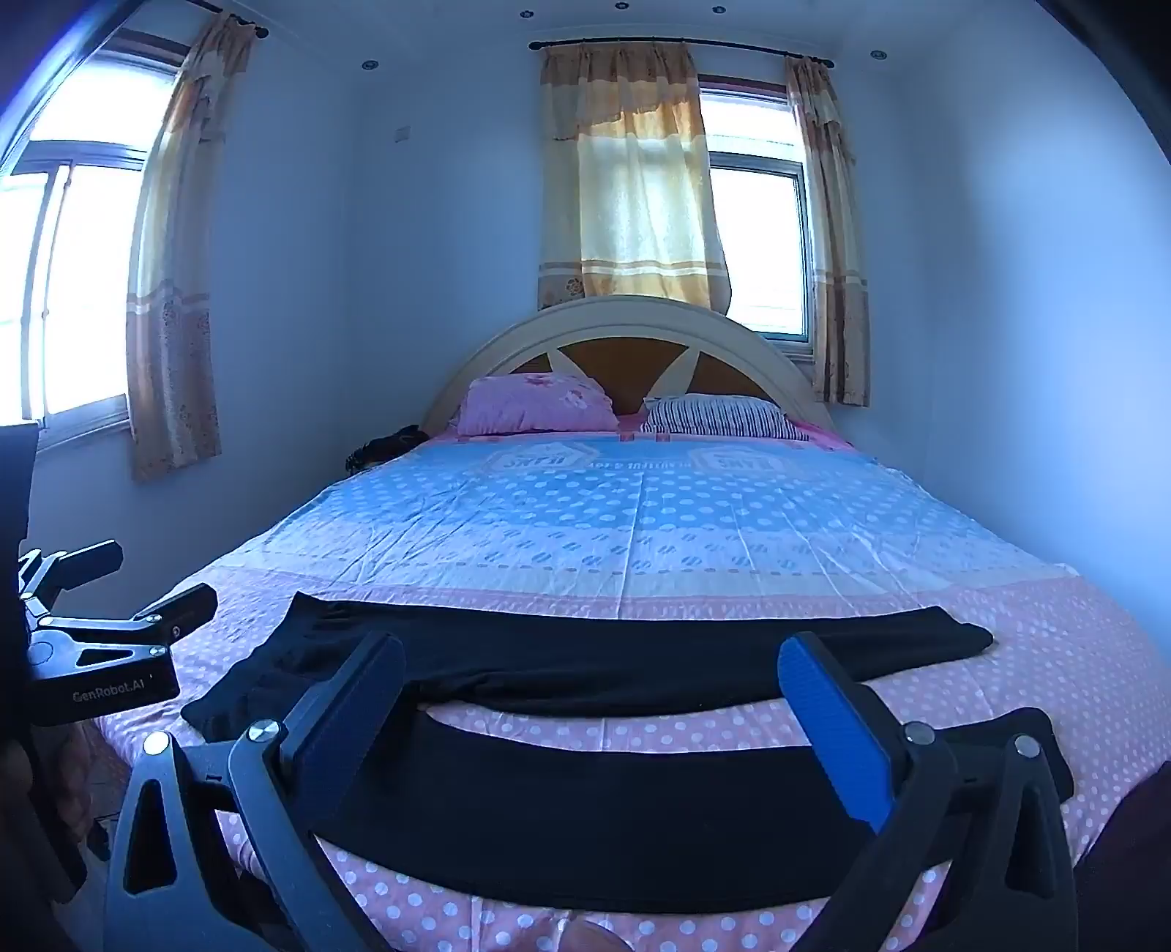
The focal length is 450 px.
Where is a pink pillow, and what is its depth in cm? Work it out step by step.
Position in the image: (514, 401)
Endpoints: (462, 405), (609, 400)
Span in pixels = sqrt((609 - 462)**2 + (405 - 400)**2) = 147 px
Real span ~ 55.5 cm
Distance = focal length * real span / span in pixels = 450 * 55.5 / 147 = 169.9 cm
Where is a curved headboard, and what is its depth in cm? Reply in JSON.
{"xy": [640, 348], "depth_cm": 187.4}
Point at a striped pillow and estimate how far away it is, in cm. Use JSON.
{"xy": [697, 414], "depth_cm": 163.3}
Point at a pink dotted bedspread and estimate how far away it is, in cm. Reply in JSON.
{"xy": [550, 523], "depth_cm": 81.0}
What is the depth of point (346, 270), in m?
1.888
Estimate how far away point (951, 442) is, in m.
1.608
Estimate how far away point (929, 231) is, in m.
1.473
